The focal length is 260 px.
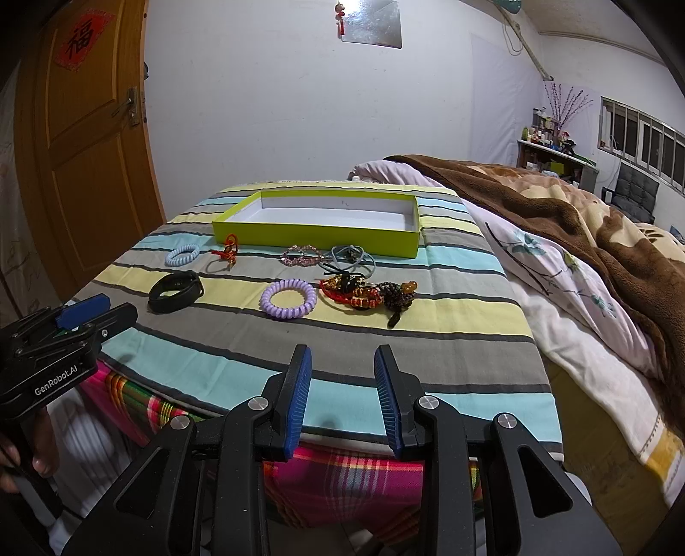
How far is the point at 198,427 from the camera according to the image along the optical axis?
6.9 centimetres

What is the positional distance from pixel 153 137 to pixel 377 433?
63.37 inches

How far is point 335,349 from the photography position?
194 mm

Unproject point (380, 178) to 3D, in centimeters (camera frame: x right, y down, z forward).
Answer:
(12.6, -34.6, 78.2)

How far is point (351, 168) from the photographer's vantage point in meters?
1.483

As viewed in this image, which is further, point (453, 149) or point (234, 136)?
point (453, 149)

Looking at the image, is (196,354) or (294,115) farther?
(294,115)

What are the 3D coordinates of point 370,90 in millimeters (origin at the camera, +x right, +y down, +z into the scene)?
(178, -1156, 1229)

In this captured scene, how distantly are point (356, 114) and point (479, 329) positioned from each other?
1516 millimetres

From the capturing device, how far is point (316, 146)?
4.409 ft

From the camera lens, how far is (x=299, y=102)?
45.80 inches

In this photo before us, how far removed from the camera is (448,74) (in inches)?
49.36

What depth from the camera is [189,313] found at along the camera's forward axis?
0.228 meters

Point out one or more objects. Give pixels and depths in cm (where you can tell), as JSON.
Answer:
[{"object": "green tray", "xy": [320, 238], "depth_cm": 31.0}, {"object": "purple coil", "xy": [289, 299], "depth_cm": 24.3}, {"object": "grey hair ties", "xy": [352, 258]}]

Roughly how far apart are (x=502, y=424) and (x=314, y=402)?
11.9 centimetres

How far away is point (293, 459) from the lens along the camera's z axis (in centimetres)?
12.4

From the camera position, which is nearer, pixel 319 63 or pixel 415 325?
pixel 415 325

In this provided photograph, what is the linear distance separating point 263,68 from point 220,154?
0.540 meters
